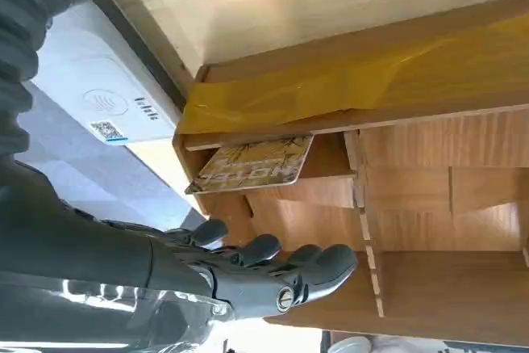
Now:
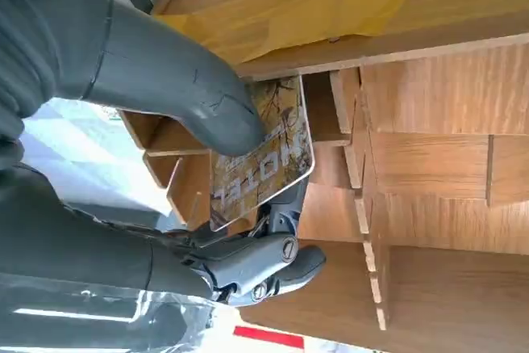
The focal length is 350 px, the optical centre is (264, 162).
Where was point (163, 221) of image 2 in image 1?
hidden
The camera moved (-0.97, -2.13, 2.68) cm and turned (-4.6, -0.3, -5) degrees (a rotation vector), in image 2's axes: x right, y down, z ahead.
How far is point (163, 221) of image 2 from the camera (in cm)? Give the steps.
In image 1: hidden, so can't triangulate
Estimated depth ~ 332.5 cm
